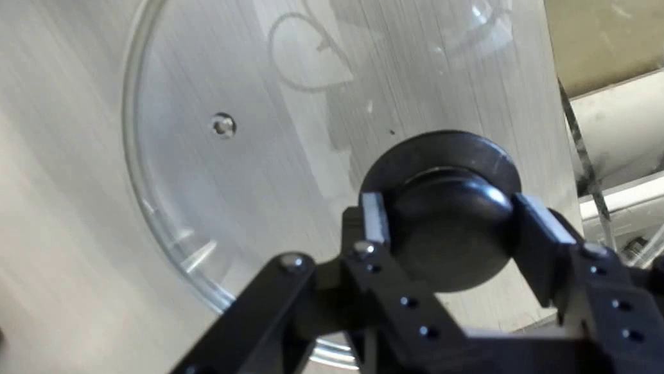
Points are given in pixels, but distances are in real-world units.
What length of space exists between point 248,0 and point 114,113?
0.106 metres

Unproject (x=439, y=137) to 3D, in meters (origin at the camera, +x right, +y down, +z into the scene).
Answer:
(0.037, -0.017, 0.160)

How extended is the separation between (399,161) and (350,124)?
11.6 cm

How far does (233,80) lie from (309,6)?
0.192ft

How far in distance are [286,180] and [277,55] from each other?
0.077m

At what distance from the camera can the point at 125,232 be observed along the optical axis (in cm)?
32.1

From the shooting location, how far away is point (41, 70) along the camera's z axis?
271 mm

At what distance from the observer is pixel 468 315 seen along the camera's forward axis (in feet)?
1.110

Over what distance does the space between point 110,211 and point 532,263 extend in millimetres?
265

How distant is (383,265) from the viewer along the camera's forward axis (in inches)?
4.68

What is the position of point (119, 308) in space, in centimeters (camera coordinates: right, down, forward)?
(-15.2, 8.7, 35.2)

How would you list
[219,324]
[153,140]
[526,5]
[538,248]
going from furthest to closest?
[153,140]
[526,5]
[538,248]
[219,324]

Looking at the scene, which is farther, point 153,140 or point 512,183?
point 153,140

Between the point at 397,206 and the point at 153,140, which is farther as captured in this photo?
the point at 153,140

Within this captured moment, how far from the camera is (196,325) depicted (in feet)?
1.168

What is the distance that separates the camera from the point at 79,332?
0.365m

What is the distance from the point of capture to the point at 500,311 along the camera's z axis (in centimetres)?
33.4

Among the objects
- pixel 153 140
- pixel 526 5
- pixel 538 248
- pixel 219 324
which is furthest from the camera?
pixel 153 140

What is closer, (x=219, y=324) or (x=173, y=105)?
(x=219, y=324)

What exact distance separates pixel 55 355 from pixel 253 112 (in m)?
0.259

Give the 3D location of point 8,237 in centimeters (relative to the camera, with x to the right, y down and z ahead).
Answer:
(-21.3, 3.3, 32.7)

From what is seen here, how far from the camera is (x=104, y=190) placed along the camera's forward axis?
306mm

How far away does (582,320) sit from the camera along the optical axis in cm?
10.0
